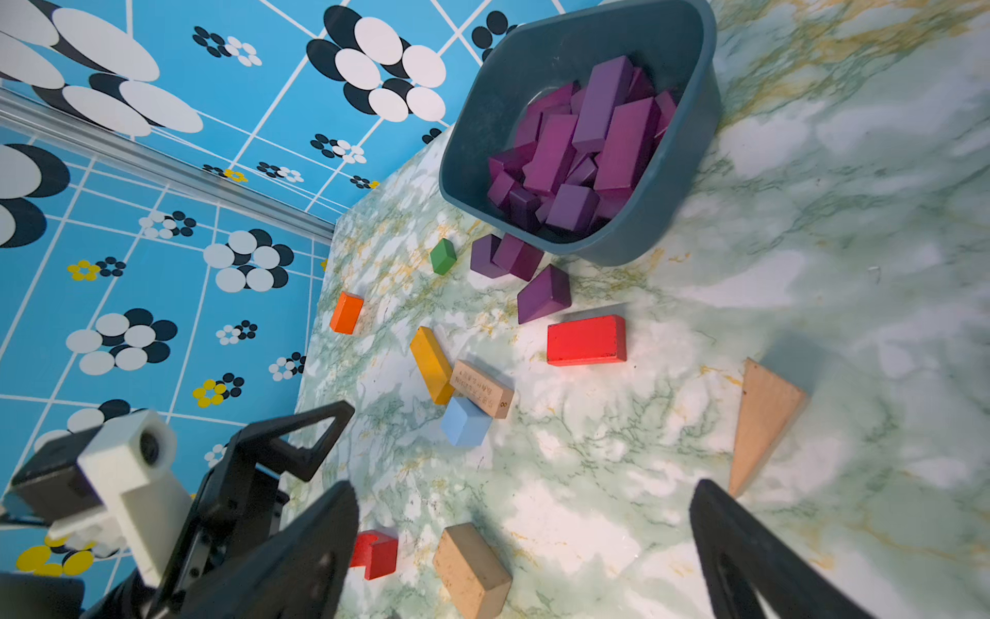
Prompt: Within the frame, could more equal-width items be lined up side by side to the right of the shallow slate-blue plastic storage bin at pixel column 661, row 33 than to its left?
Response: no

Prompt: If you convert top-origin pixel y to y-up coordinates using y' = height - y, which has the smaller y', the purple brick at pixel column 610, row 78 or the tan block at pixel column 476, row 579?
Response: the tan block

